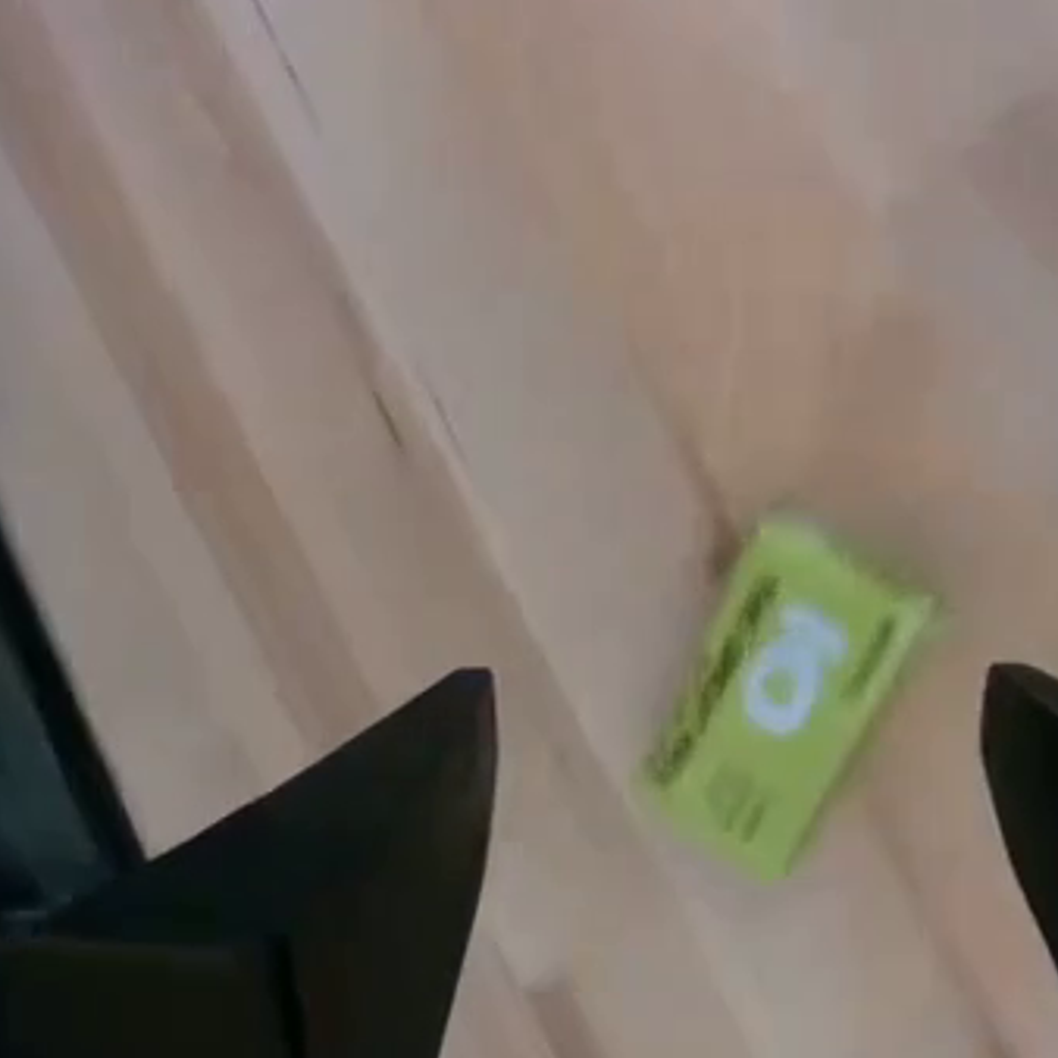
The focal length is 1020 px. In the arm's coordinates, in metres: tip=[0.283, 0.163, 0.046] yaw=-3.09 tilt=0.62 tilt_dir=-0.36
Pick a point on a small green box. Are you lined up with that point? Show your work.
Small green box: pixel (787, 693)
Where the gripper would land if lowered vertically: (900, 650)
Error right in the picture ≈ -0.016 m
Error up in the picture ≈ -0.008 m
Picture right, in the arm's axes = (cos(yaw), sin(yaw)) = (cos(-3.09), sin(-3.09)) = (-0.999, -0.052)
Picture up, in the arm's axes = (-sin(yaw), cos(yaw)) = (0.052, -0.999)
Move = error right × picture right + error up × picture up = -0.016 × (-0.999, -0.052) + (-0.008) × (0.052, -0.999) = (0.016, 0.009) m
New position = tip + move = (0.283, 0.163) + (0.016, 0.009) = (0.299, 0.172) m
Length of the move = √(0.016² + 0.009²) = 0.018 m
Lined up (within 0.02 m)? 0.018 < 0.02, so yes
